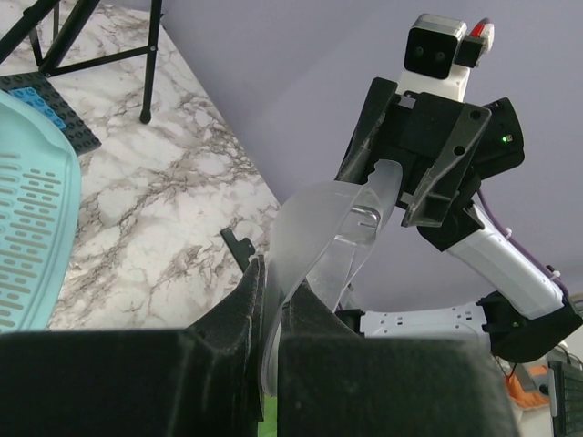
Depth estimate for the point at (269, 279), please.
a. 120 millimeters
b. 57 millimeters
a. 120 millimeters
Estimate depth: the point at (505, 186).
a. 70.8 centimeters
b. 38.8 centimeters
a. 70.8 centimeters
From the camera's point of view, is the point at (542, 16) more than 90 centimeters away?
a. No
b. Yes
a. No
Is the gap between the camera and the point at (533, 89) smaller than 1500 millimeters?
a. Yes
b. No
a. Yes
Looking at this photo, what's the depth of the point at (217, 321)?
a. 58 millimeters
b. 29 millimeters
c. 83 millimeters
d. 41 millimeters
c. 83 millimeters
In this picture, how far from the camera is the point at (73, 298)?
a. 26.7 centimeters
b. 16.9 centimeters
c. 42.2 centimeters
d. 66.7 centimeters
c. 42.2 centimeters
